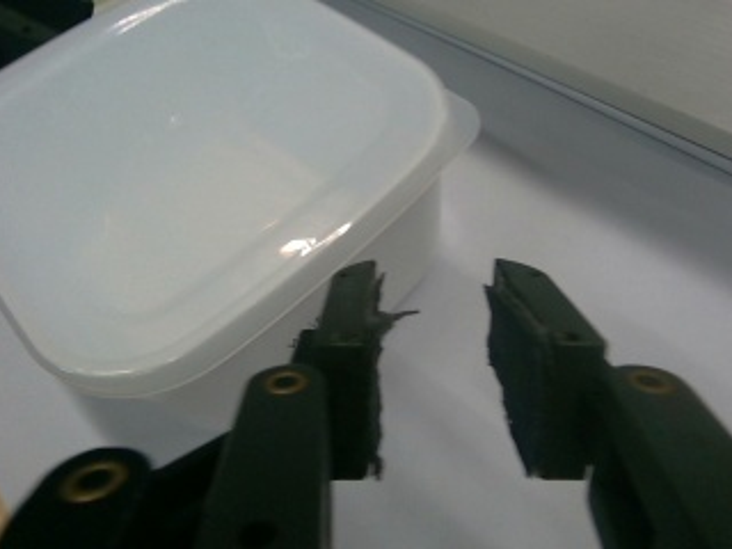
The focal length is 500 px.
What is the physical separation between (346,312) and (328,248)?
29 millimetres

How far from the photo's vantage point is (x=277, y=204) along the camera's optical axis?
0.12m

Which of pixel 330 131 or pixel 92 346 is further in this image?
pixel 330 131

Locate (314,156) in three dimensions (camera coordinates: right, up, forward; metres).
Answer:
(-0.012, 0.028, 0.121)

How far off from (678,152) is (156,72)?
0.594 ft

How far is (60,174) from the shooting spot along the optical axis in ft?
0.42

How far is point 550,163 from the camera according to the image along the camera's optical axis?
0.615 ft

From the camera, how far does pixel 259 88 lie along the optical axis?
0.14 meters

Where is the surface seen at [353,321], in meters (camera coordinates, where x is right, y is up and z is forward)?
(-0.002, -0.008, 0.081)

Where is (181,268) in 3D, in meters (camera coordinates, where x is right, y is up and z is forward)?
(-0.039, 0.001, 0.109)

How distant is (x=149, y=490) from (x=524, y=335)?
0.06 m

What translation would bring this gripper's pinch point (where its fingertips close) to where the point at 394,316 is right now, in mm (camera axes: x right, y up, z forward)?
(-5, -7, 52)

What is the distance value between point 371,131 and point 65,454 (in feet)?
0.46

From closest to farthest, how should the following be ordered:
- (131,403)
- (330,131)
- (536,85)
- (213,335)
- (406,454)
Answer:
(213,335) < (330,131) < (406,454) < (131,403) < (536,85)

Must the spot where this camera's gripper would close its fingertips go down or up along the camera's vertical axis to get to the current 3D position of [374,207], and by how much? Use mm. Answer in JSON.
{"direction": "up", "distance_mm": 22}

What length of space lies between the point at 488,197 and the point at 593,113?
0.197ft

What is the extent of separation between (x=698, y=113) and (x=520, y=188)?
0.07 metres

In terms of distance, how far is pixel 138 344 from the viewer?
0.10 m

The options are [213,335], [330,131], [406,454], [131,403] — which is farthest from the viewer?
[131,403]

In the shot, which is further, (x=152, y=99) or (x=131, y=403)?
(x=131, y=403)

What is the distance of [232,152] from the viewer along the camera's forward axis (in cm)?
12.5

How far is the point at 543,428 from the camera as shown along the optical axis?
7.6 cm

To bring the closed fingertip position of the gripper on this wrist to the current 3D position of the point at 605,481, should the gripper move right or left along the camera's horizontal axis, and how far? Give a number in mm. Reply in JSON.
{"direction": "right", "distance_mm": 18}

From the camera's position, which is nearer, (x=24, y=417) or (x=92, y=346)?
(x=92, y=346)

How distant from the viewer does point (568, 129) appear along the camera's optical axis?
0.19 m

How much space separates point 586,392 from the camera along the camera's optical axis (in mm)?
73

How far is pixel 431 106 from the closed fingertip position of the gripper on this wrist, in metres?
0.05
